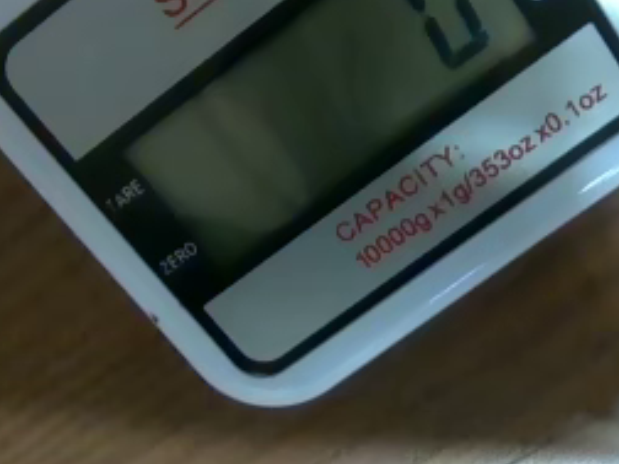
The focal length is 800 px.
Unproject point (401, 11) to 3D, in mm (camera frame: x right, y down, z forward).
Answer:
(12, -28, 103)

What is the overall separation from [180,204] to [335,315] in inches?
0.99

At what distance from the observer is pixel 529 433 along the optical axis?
4.91 inches

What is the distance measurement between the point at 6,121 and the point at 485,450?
84 mm

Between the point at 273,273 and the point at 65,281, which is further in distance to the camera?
the point at 65,281

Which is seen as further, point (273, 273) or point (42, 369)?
point (42, 369)

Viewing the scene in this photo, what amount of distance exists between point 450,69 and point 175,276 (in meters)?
0.046

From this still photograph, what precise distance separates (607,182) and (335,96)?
0.125 ft

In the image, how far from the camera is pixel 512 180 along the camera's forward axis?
0.105m

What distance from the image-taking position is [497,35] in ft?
0.335

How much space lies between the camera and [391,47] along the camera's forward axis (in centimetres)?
10.4

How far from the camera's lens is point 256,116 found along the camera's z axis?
107 mm

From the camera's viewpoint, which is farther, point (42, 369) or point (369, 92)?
point (42, 369)

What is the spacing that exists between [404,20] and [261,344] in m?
0.047

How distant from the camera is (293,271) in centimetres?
11.0

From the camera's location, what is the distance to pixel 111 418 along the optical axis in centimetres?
13.5

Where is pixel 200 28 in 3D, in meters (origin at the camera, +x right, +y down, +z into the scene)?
(-0.013, -0.025, 0.105)

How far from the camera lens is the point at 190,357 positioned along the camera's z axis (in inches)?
4.50

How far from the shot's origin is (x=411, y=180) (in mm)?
106

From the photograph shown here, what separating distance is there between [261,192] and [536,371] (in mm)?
53

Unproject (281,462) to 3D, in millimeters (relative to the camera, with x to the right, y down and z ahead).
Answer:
(-5, 38, 132)
